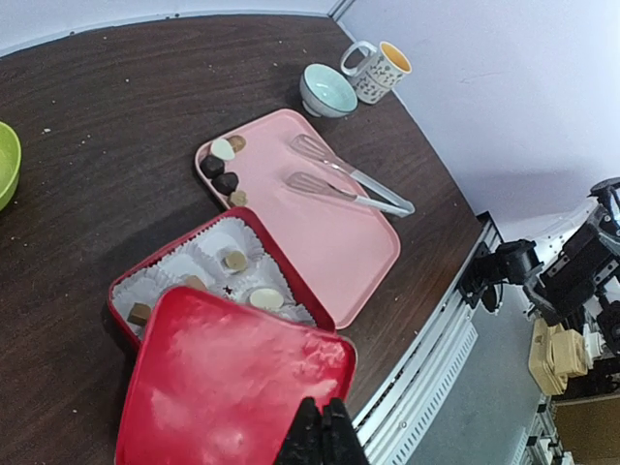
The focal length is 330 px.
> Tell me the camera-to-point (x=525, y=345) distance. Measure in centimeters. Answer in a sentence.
The depth is 73.1 centimeters.
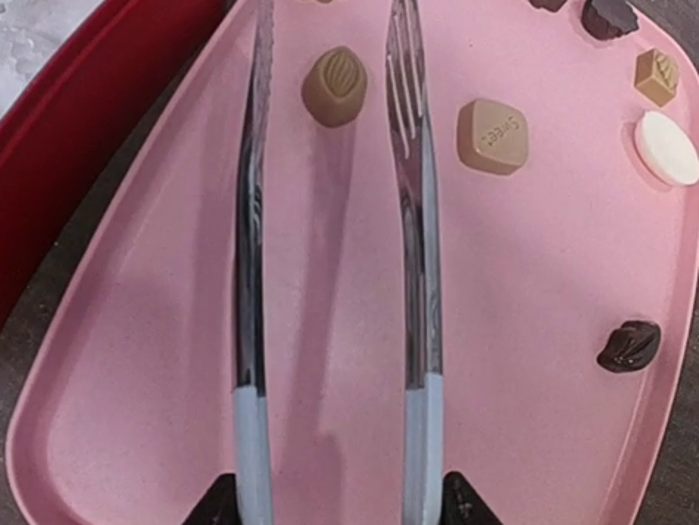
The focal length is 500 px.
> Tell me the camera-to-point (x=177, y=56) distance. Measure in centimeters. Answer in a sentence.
The depth is 15.0 centimeters.
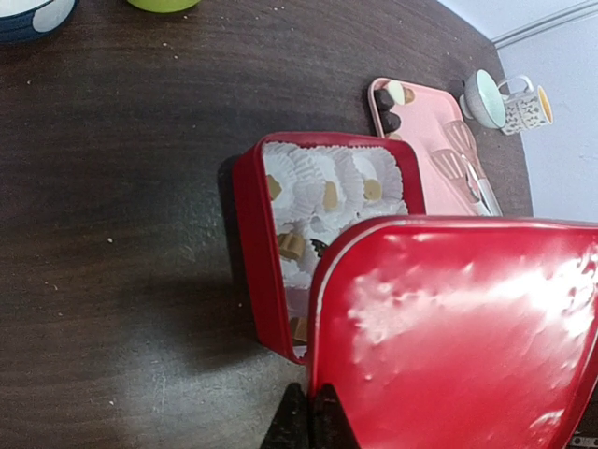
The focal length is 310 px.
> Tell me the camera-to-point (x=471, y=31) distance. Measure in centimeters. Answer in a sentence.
The depth is 59.9 centimeters.
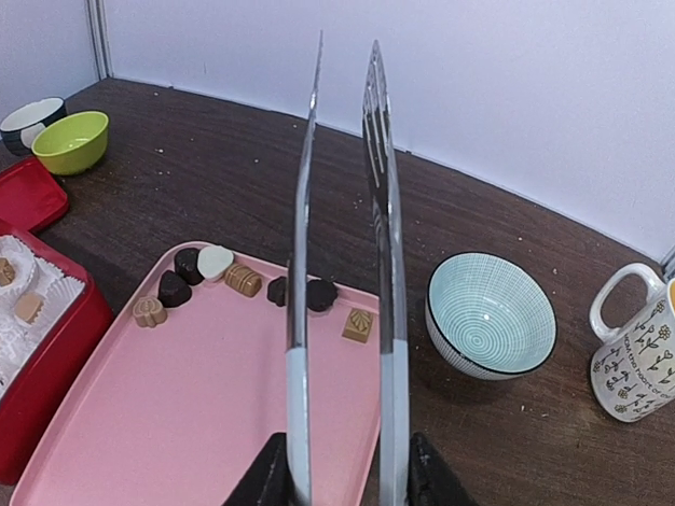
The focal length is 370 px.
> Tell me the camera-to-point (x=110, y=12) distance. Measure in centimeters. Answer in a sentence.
The depth is 55.1 centimeters.
